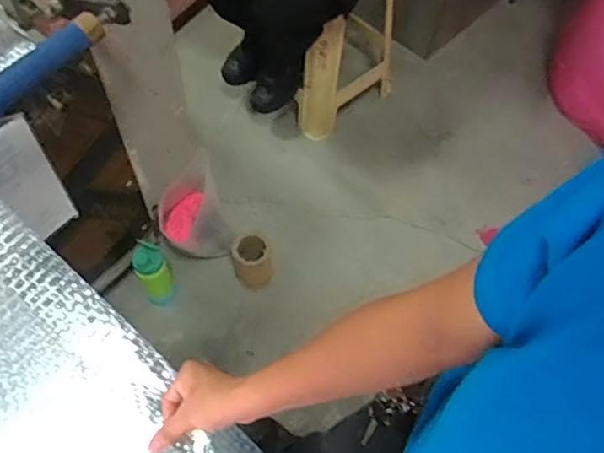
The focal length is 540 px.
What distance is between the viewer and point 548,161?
161.3 cm

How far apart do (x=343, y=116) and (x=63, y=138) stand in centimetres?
93.4

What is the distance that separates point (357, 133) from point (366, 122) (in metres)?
0.048

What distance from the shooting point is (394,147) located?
1657 mm

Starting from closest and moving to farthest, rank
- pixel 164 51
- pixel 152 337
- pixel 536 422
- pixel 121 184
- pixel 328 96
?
pixel 536 422
pixel 164 51
pixel 121 184
pixel 152 337
pixel 328 96

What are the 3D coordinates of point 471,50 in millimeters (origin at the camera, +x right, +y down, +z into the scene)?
(565, -590, 1830)

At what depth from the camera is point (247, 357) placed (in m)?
1.370

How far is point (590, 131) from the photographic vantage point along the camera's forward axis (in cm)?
164.5

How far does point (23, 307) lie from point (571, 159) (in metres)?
1.524

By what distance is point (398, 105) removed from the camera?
1.697m

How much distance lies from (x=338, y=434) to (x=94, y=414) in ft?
1.385

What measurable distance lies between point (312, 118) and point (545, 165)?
0.697 metres

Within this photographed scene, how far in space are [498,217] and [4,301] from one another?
1.306m

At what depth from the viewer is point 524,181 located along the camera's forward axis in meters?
1.597

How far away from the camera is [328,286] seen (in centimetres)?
148.3

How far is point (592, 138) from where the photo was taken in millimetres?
1639

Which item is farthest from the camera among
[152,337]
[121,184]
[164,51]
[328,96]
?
[328,96]

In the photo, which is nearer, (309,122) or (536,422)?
(536,422)

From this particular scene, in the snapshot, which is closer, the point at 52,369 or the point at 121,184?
the point at 52,369

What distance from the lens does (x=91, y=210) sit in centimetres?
106.7

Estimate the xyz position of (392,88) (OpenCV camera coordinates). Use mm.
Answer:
(282, -429, 1701)

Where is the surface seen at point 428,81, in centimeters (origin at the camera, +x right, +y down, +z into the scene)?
(40.1, -45.9, 172.7)

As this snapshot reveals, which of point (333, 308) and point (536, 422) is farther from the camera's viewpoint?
point (333, 308)
